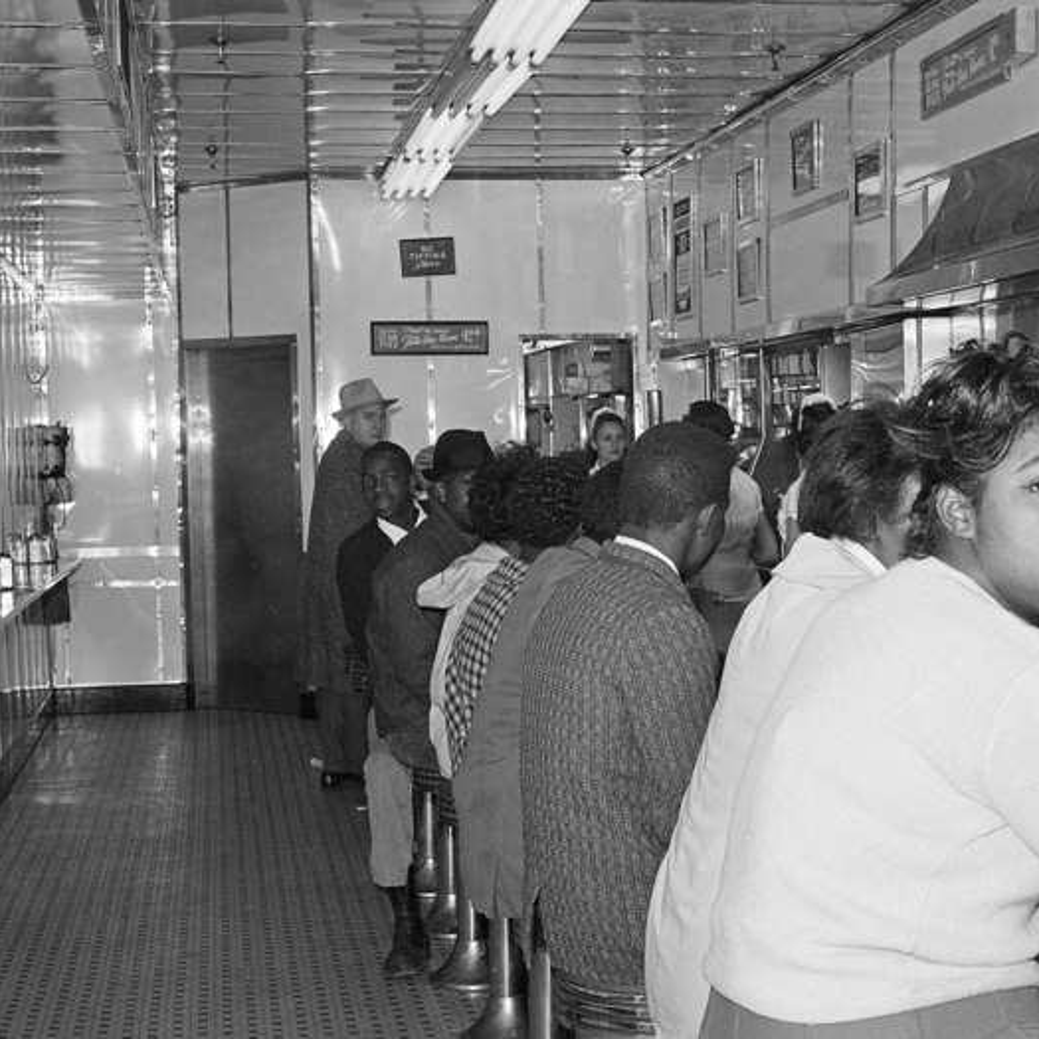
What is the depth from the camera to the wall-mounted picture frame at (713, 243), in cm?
1076.6
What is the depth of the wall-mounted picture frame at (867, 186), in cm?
829.7
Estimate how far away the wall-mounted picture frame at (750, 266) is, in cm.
1010.2
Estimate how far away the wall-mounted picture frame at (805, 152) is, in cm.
914.1
